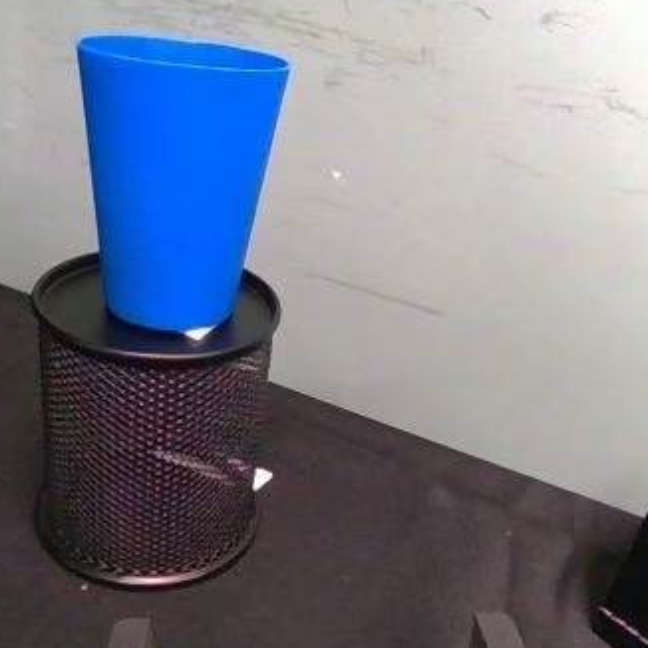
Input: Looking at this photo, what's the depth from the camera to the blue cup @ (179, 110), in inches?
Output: roughly 8.1 inches
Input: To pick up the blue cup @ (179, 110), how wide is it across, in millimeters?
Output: roughly 49 millimeters
